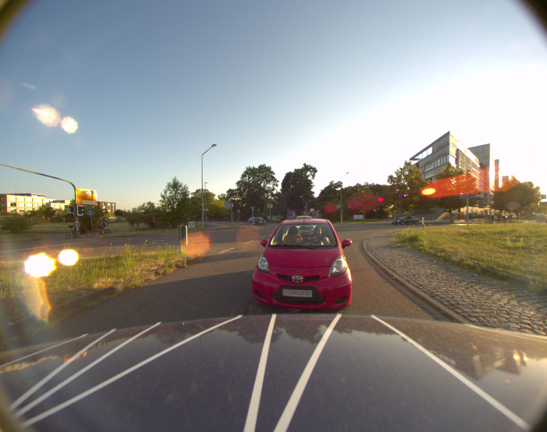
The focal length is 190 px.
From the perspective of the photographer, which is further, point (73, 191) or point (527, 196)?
point (527, 196)

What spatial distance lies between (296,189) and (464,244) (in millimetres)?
41222

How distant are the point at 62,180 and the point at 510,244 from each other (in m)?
30.0

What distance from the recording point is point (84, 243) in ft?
48.9

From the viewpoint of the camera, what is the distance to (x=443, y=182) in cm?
3985

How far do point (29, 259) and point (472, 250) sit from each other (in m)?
18.0

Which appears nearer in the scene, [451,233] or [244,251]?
[244,251]

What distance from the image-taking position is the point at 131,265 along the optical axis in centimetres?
568

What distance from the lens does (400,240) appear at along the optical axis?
1056cm

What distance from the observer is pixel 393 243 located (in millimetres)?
9884

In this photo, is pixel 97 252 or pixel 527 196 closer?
pixel 97 252

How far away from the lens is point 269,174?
212ft

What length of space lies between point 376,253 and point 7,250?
21.4 meters

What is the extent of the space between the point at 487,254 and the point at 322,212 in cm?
5181

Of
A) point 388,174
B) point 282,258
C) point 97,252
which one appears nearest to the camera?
point 282,258

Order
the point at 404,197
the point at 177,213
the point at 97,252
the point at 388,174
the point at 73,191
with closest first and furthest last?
1. the point at 97,252
2. the point at 73,191
3. the point at 177,213
4. the point at 404,197
5. the point at 388,174

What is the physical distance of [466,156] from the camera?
77.4m

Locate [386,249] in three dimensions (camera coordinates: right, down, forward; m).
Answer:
(4.92, 1.35, 8.45)

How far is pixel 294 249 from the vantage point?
4600mm

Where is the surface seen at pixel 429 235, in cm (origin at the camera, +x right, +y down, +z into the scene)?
(947, 105, 1171)

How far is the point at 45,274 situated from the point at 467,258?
1212 cm

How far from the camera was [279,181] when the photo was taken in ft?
233

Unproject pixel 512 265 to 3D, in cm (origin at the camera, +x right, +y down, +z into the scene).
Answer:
(612, 121, 494)
